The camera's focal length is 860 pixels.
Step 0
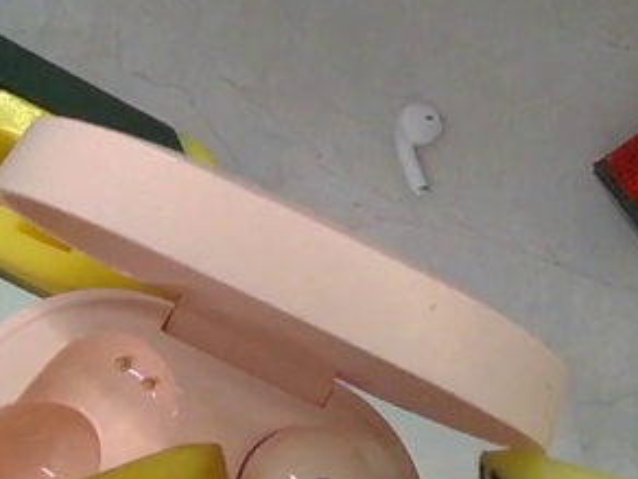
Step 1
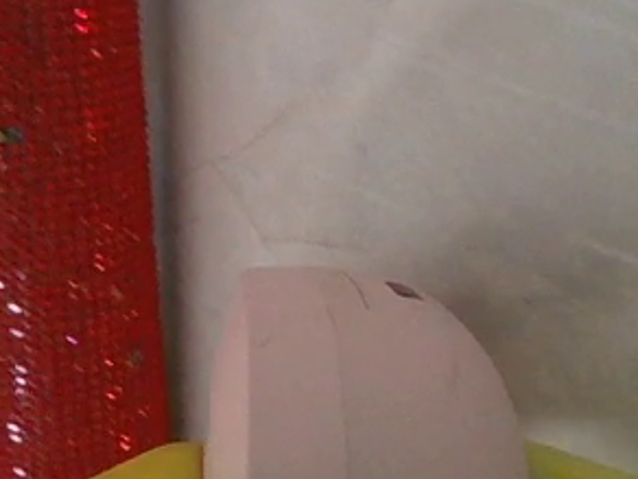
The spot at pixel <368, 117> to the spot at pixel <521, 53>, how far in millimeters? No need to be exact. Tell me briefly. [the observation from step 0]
62 mm
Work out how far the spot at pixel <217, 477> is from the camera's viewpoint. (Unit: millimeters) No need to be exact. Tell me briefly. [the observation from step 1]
I'd estimate 76 mm.
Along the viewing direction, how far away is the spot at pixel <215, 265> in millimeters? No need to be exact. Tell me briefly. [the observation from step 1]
That's 160 mm.
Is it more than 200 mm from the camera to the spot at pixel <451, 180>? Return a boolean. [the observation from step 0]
True
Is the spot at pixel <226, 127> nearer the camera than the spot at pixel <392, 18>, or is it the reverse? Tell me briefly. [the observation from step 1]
The spot at pixel <392, 18> is the nearer one.
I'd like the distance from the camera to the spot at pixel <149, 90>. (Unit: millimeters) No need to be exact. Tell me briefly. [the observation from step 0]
Estimated at 362 mm.
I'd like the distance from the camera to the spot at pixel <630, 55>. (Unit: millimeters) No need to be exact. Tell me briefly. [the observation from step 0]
The spot at pixel <630, 55> sits about 297 mm away.
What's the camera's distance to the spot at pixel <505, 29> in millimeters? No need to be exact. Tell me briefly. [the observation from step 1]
Approximately 99 mm.
